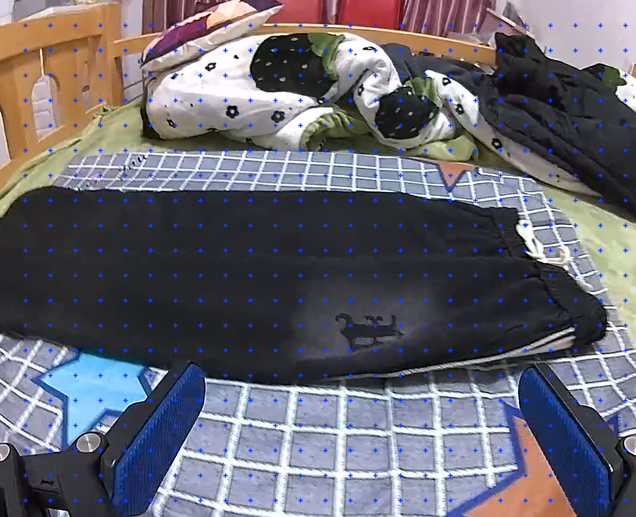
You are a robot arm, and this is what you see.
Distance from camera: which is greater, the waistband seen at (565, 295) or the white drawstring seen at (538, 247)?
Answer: The white drawstring is the farther one.
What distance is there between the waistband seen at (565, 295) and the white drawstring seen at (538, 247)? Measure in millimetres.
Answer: I'd say 113 mm.
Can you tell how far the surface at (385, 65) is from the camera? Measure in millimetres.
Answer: I'd estimate 635 mm.
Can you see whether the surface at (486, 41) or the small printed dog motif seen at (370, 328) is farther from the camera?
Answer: The surface at (486, 41) is deeper.
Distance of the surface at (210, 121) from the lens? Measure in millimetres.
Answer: Its depth is about 703 mm.
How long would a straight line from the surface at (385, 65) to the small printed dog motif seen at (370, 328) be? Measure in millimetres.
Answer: Looks like 528 mm.
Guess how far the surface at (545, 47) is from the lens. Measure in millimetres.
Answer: Depth: 1616 mm.
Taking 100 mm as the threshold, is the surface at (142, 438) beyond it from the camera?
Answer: no
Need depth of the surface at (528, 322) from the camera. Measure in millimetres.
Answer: It's 319 mm away.
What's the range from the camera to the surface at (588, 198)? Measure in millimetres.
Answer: About 679 mm.
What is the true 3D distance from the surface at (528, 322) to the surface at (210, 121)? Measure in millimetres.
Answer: Straight line: 672 mm.
